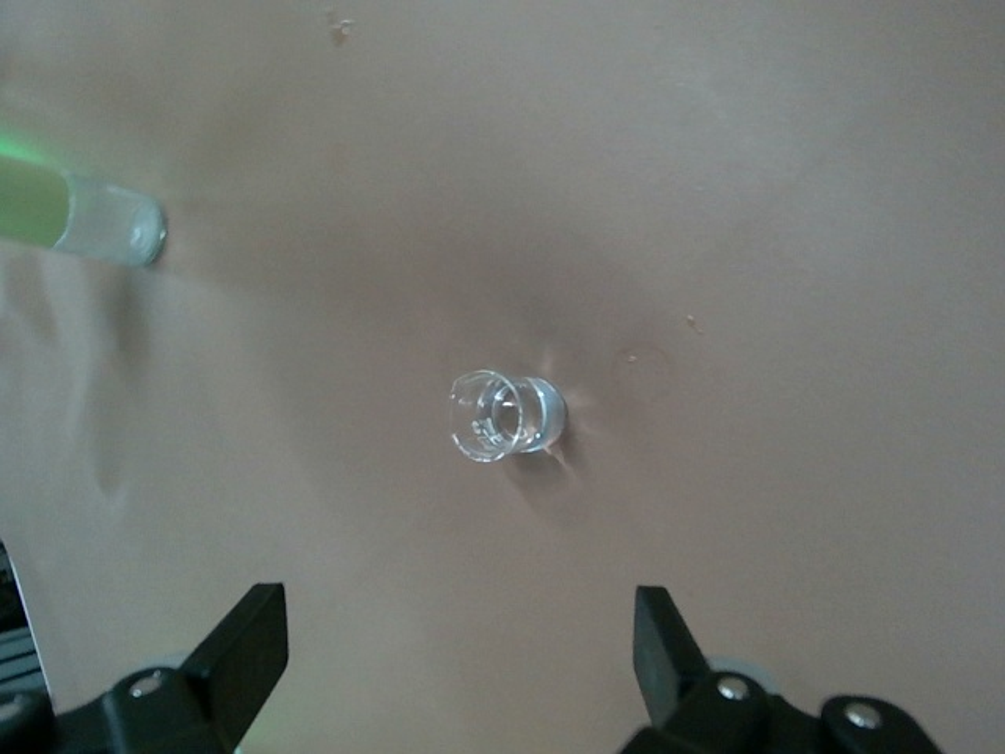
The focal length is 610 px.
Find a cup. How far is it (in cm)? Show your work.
Position in the image: (525, 428)
Endpoints: (508, 377), (508, 454)
Apparent size = 454 - 377 = 77 px
Real size ≈ 4.7 cm
Distance from the camera = focal length * real size / apparent size = 610 * 4.7 / 77 = 37.2 cm
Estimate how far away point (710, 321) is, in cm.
32.6
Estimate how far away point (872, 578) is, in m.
0.284
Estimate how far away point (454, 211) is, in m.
0.416
